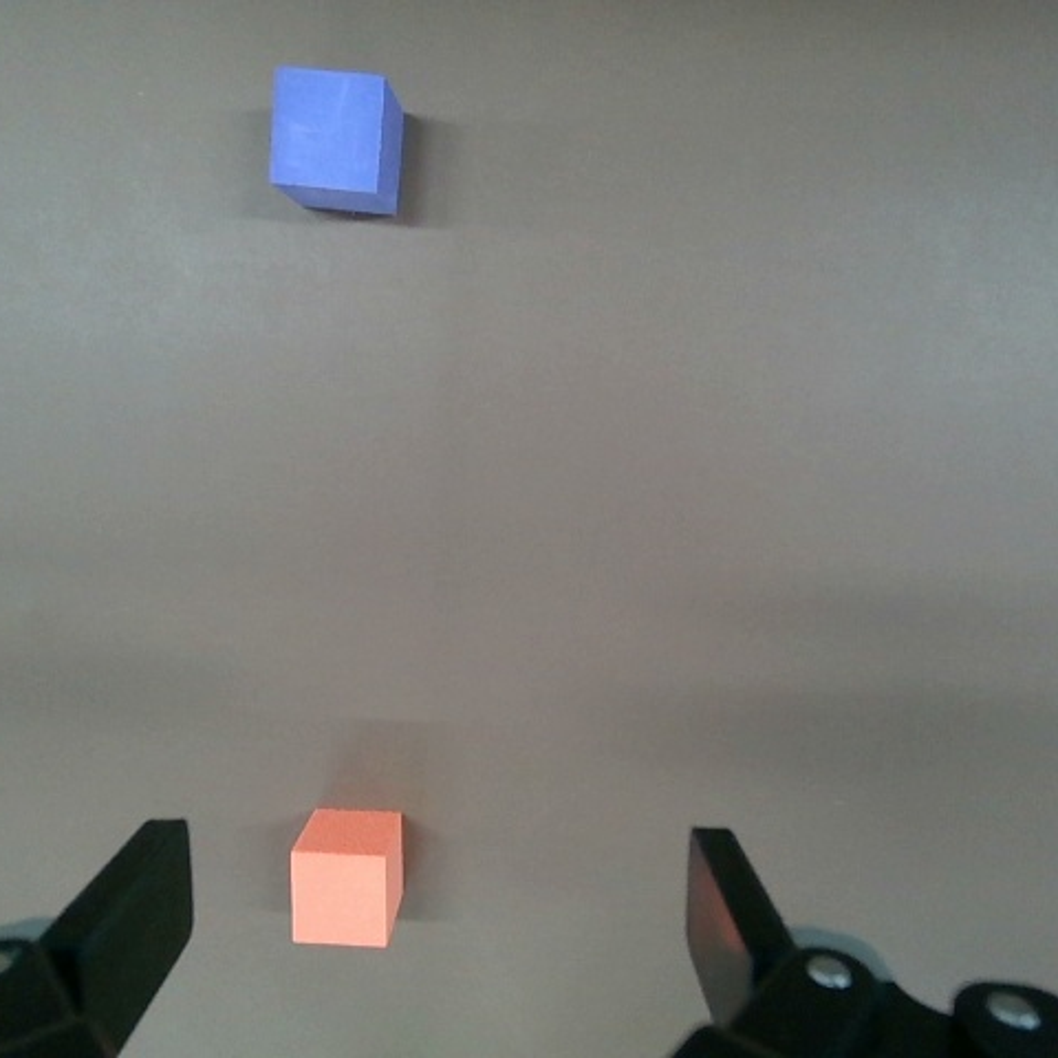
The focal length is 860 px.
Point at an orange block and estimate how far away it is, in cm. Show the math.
Position in the image: (349, 869)
Edge pixels: (347, 810), (347, 944)
Size in the image = 944 − 810 = 134 px
Physical size ≈ 8.3 cm
Depth = focal length × physical size ÷ size in the image = 860 × 8.3 ÷ 134 = 53.3 cm
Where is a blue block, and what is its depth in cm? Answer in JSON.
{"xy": [338, 122], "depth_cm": 44.9}
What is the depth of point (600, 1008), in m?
0.603
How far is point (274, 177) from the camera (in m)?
0.459
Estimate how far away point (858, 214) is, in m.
0.507
